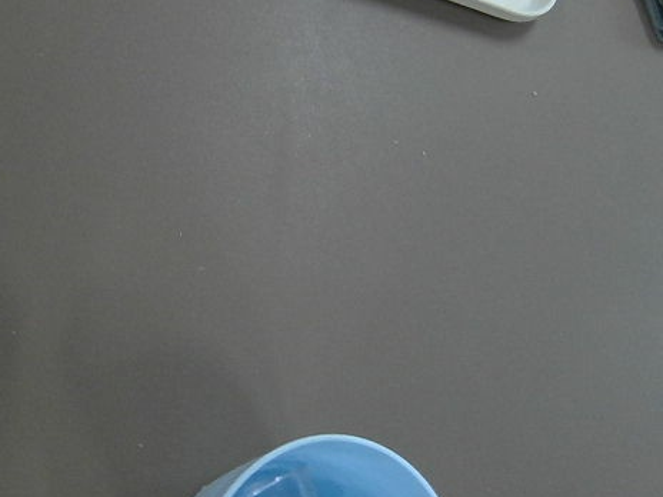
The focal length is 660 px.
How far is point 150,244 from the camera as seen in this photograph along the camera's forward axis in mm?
261

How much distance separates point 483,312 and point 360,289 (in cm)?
6.4

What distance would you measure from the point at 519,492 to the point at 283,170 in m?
0.176

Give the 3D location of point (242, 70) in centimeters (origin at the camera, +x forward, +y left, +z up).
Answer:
(30.2, 4.1, 8.1)

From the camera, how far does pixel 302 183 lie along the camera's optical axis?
11.70 inches

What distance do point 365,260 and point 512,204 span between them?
0.093 m

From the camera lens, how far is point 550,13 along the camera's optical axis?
0.400m

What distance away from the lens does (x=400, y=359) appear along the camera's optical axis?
0.291 meters

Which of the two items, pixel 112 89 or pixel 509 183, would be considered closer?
pixel 112 89

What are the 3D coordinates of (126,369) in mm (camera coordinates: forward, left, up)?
(243, 76, -45)

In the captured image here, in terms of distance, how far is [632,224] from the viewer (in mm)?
374

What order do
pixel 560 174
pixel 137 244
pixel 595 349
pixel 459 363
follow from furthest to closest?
1. pixel 560 174
2. pixel 595 349
3. pixel 459 363
4. pixel 137 244

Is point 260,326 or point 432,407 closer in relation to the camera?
point 260,326

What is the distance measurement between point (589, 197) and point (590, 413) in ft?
0.380

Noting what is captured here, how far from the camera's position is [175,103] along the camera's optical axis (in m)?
0.283

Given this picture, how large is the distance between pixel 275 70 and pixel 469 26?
124mm

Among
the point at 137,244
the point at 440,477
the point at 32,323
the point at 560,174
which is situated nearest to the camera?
the point at 32,323

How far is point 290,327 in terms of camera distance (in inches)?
10.80

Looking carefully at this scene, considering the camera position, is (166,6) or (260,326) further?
(166,6)

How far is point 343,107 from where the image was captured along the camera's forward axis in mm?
319

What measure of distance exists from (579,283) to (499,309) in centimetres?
5.4

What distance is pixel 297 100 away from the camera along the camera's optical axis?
0.309 meters

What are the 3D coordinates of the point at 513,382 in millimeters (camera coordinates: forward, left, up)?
(312, -84, -62)
